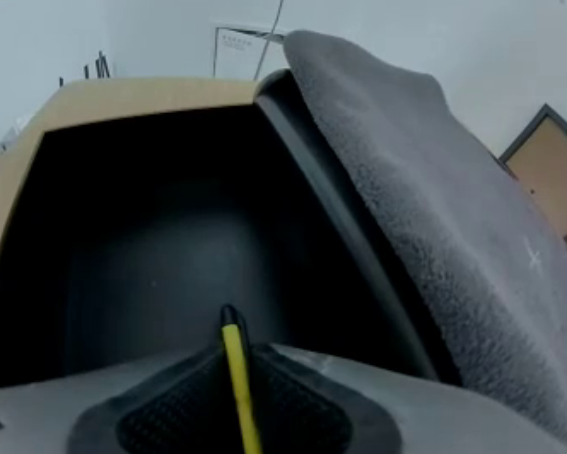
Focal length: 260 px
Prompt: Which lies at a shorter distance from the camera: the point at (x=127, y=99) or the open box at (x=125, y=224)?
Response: the open box at (x=125, y=224)

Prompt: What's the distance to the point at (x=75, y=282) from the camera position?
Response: approx. 0.110 m

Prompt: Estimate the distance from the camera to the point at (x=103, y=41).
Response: approx. 0.641 m

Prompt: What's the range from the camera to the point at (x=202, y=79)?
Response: approx. 0.270 m

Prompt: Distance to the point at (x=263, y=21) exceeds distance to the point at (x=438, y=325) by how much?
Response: approx. 0.609 m

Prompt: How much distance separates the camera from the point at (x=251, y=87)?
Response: approx. 0.277 m

